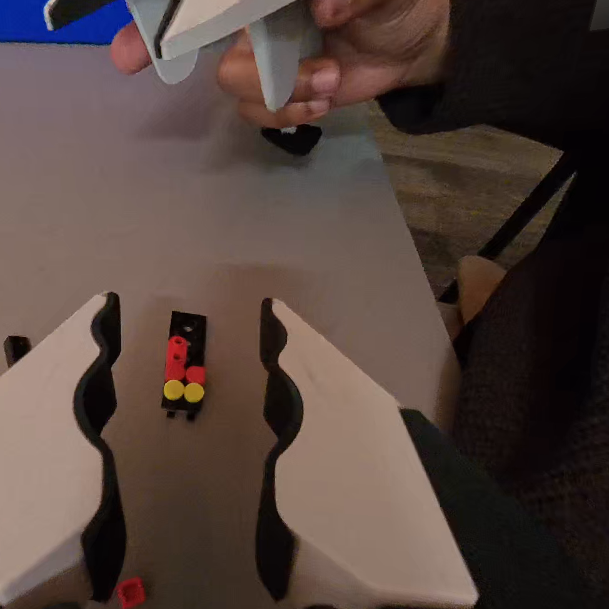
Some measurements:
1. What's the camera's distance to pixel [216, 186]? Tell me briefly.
Looking through the camera, pixel [216, 186] is about 29.2 centimetres away.
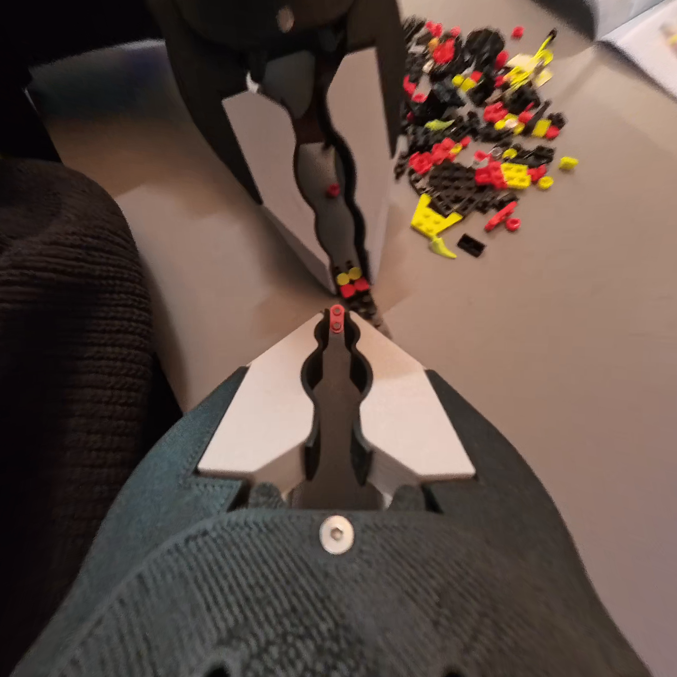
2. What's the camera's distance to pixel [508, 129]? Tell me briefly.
Looking through the camera, pixel [508, 129] is about 20.4 centimetres away.
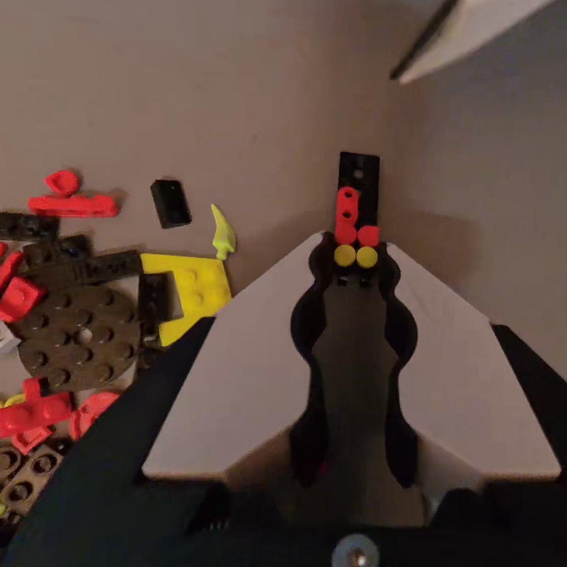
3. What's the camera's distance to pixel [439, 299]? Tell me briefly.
Looking through the camera, pixel [439, 299] is about 9.7 centimetres away.
